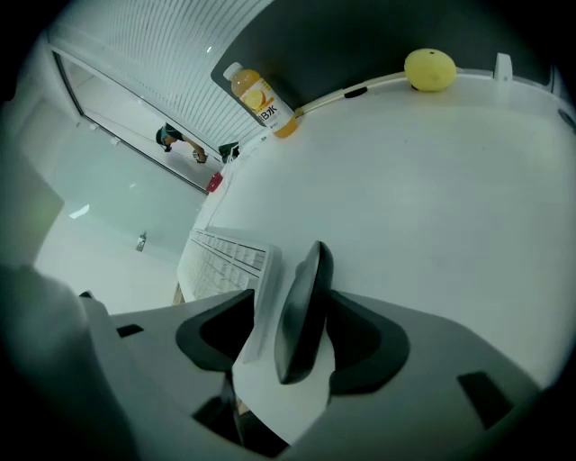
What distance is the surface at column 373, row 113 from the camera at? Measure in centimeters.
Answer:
Maybe 16.2 centimeters.
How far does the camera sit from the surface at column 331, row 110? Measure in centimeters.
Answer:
It's 23.3 centimeters away.
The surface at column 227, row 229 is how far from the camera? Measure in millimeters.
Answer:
The camera is 283 millimeters from the surface at column 227, row 229.
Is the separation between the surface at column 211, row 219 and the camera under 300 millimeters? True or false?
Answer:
false
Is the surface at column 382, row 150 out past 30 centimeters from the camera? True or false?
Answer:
false
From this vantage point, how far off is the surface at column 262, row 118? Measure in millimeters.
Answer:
251 millimeters or so.
